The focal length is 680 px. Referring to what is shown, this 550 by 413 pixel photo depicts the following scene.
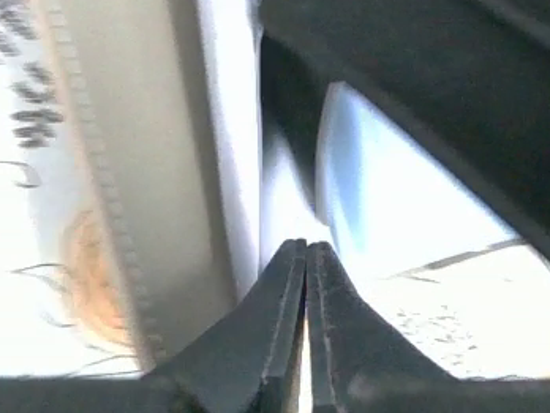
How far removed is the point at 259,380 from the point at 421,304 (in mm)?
123

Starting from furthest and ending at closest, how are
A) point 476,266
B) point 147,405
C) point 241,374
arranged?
point 476,266
point 241,374
point 147,405

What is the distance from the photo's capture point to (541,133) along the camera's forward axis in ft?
0.303

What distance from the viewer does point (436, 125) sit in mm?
102

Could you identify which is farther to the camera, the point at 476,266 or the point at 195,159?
the point at 476,266

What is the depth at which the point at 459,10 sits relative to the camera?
99 mm

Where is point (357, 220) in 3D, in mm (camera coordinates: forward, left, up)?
(164, -20, -3)

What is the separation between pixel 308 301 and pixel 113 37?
66 millimetres

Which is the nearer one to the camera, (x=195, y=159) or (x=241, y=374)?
(x=241, y=374)

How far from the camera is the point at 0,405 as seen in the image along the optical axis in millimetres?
34

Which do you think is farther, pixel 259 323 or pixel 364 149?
pixel 364 149

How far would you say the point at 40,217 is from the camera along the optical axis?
149mm

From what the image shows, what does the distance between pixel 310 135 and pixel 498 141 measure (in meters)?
0.068

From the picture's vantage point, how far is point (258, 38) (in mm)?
153

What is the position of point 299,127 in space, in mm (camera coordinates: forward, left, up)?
(158, -6, 19)

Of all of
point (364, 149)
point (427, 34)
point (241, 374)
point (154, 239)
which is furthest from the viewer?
point (364, 149)

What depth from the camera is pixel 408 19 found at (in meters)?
0.105

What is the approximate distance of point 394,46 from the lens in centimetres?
10.7

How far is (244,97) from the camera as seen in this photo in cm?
15.1

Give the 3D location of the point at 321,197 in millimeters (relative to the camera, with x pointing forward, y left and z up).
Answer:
(160, -11, 2)

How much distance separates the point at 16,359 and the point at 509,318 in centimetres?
14.1

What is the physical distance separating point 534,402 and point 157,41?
0.127 meters
